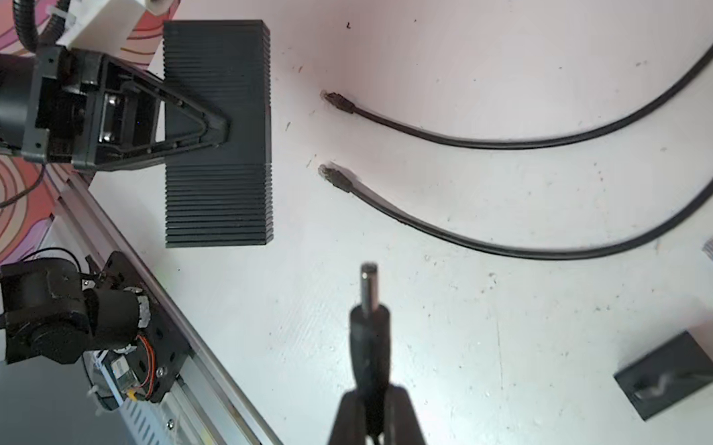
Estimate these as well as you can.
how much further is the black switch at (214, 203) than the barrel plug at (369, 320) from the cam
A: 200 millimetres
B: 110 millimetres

A

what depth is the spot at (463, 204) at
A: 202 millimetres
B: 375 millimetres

B

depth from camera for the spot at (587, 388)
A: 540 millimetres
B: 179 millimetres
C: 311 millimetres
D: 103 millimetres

C

